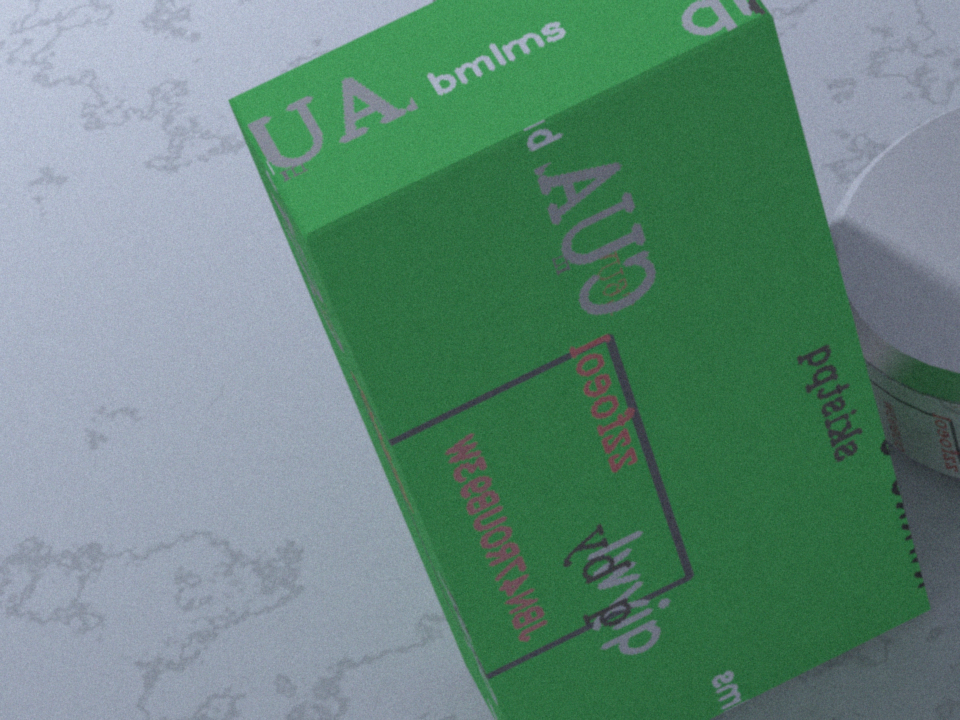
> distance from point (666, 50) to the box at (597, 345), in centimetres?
6.2 cm
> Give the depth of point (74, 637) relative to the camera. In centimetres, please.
83.4 cm
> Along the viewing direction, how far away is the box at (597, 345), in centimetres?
69.6 cm
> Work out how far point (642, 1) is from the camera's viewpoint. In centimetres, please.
66.9 cm
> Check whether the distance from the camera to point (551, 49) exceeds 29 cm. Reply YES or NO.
YES
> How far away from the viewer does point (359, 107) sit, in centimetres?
66.9 cm
